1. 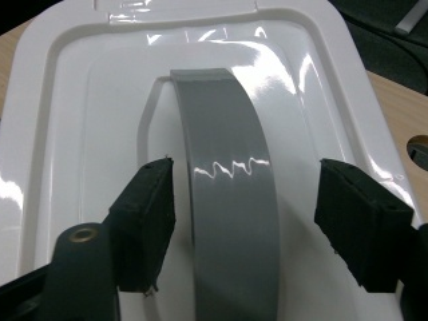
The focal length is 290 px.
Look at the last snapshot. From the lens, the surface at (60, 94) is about 173 mm away.
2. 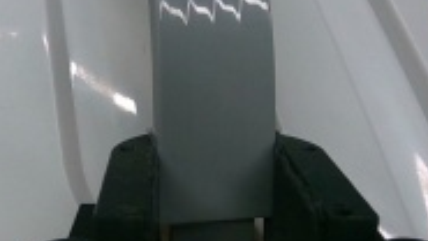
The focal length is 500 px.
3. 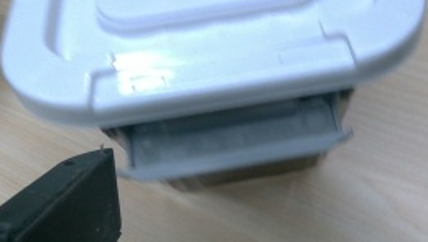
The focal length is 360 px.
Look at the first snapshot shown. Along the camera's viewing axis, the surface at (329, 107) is 165 mm out.
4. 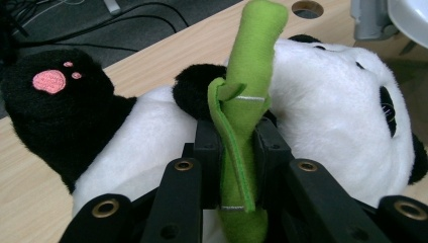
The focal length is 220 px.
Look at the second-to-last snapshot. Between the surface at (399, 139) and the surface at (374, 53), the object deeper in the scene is the surface at (399, 139).
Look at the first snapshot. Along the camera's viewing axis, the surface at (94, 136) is 162 mm out.
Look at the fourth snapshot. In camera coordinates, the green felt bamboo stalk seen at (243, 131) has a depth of 93 mm.
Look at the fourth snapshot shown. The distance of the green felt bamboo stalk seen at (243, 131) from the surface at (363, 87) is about 56 mm.
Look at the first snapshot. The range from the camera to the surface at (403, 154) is 304 mm.
